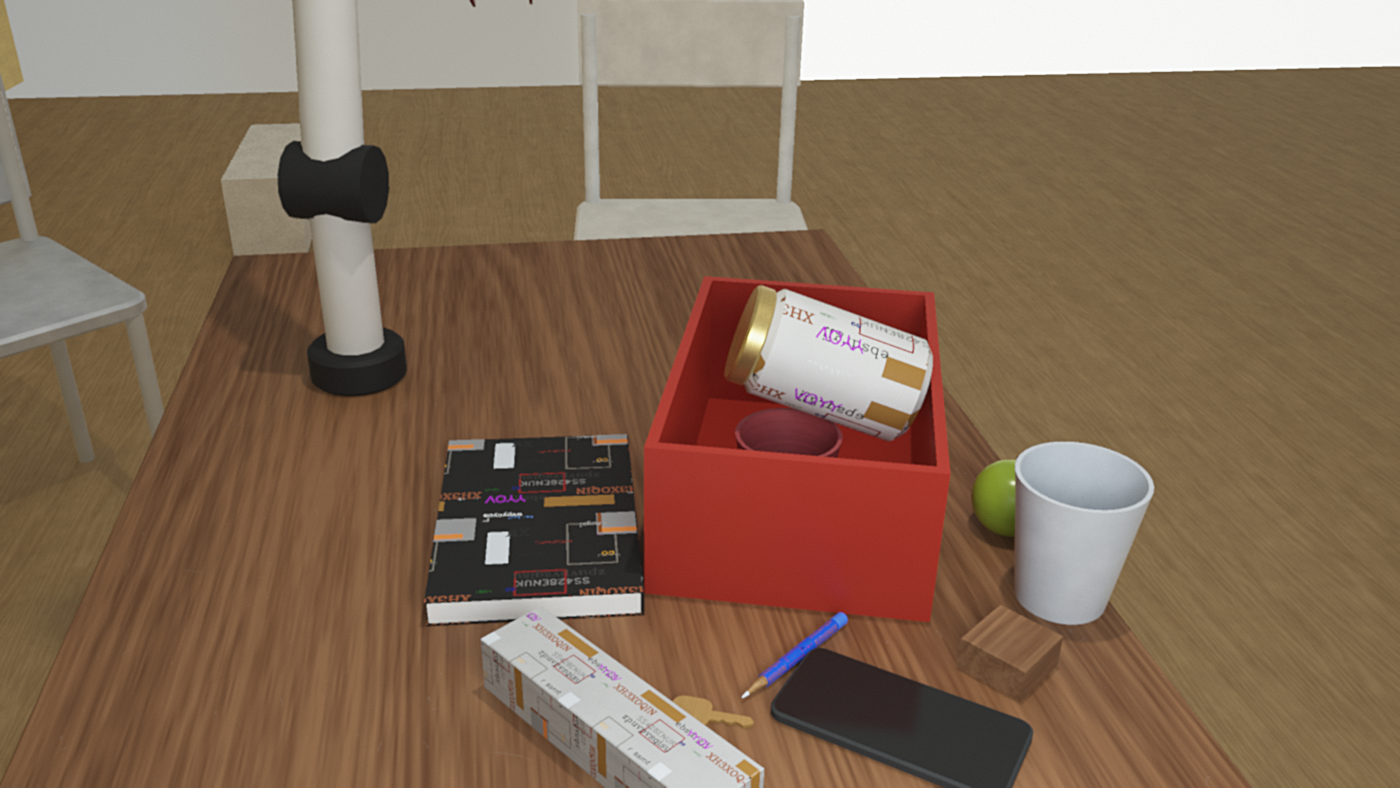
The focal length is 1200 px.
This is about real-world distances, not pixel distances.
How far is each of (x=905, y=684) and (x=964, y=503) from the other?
238 millimetres

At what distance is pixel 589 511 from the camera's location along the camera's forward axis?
90.4 centimetres

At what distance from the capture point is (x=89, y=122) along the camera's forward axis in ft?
14.561

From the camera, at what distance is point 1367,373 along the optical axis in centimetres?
280.0

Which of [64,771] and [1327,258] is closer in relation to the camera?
[64,771]

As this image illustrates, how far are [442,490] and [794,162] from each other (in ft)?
11.158

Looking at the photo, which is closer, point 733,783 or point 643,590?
point 733,783

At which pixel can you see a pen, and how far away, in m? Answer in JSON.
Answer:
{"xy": [797, 653], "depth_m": 0.784}

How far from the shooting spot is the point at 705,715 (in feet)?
2.423

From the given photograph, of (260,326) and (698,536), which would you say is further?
(260,326)

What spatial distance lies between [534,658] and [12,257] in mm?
1762

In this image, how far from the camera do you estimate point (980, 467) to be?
3.313 feet

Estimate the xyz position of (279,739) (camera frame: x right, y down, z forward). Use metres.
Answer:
(-0.252, 0.207, 0.718)

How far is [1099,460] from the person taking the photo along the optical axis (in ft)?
2.765

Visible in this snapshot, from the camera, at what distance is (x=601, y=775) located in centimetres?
68.7

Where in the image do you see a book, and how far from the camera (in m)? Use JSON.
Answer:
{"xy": [535, 531], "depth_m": 0.880}

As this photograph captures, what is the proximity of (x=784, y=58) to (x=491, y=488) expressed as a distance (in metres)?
1.539

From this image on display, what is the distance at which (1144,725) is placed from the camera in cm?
74.3

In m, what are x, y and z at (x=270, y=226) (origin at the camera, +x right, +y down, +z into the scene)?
(-1.169, -0.456, 3.264)
